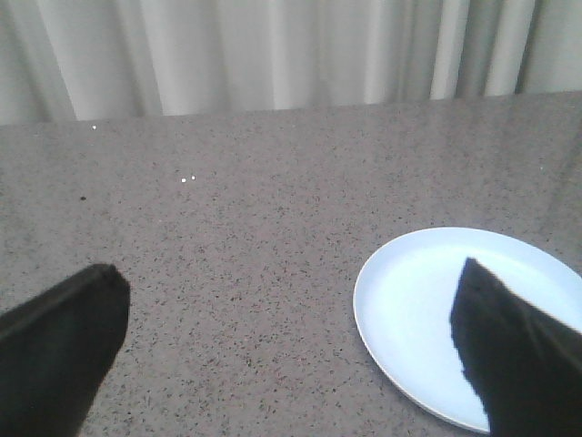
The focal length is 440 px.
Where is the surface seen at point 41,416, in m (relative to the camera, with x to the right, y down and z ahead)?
(-0.040, 0.035, 0.072)

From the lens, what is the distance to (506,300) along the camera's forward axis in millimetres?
82

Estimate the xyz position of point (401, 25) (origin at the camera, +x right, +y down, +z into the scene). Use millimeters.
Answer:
(157, -246, 641)

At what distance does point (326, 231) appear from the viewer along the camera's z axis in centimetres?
44.6

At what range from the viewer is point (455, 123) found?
0.612 m

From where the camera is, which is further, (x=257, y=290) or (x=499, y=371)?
(x=257, y=290)

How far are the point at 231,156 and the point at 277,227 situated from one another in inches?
6.23

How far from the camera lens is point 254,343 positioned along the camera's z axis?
345 millimetres

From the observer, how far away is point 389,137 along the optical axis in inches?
23.33

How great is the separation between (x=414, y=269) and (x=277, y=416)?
0.173m

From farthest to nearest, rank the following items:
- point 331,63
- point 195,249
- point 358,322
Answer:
1. point 331,63
2. point 195,249
3. point 358,322

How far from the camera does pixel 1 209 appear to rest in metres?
0.507

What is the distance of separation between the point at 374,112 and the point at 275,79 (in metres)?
0.154

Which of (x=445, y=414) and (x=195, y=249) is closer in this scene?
(x=445, y=414)

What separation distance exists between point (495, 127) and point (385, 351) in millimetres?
393

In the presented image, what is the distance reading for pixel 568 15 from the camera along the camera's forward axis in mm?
637

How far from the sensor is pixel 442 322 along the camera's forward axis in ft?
1.158

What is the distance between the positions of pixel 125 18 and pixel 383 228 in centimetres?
47.2

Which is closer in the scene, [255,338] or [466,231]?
[255,338]

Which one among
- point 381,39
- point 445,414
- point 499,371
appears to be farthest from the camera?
point 381,39

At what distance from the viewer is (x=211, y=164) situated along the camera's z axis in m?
0.560

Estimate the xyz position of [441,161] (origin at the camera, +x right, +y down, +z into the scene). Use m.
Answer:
(0.179, -0.044, 0.536)

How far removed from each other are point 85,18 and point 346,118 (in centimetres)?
38.5
